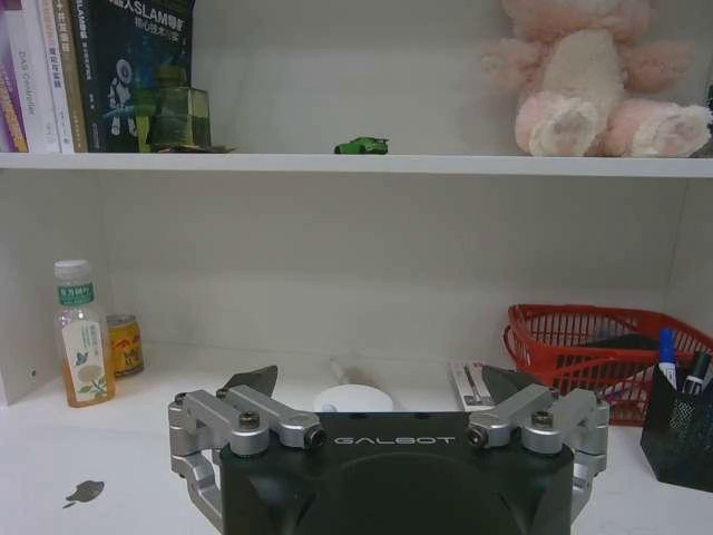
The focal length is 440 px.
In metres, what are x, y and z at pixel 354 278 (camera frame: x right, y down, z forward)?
(-0.004, 0.008, 0.747)

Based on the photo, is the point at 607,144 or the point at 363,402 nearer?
the point at 363,402

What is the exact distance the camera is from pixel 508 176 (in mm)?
674

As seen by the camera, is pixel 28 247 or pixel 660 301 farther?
pixel 660 301

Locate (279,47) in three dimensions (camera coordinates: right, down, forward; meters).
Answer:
(-0.121, -0.351, 0.676)

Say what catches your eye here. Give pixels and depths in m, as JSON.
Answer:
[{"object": "bottle", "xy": [81, 347], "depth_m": 0.592}, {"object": "blue pen", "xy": [667, 347], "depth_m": 0.510}, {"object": "tiny green toy car", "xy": [362, 146], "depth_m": 0.563}, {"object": "can", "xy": [124, 344], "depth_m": 0.679}]

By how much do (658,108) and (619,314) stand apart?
13.72 inches

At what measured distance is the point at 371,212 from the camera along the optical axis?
716mm

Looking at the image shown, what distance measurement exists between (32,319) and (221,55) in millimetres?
495

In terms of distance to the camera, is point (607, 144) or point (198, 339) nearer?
point (607, 144)

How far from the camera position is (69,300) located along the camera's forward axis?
0.586 metres

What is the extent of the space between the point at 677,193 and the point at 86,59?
0.834 metres

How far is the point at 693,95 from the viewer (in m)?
0.610

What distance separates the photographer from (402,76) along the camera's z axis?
0.662 metres

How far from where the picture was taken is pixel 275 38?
67.3 cm

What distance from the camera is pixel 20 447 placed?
1.699ft

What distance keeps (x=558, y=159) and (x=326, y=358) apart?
0.496m

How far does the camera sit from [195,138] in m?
0.599
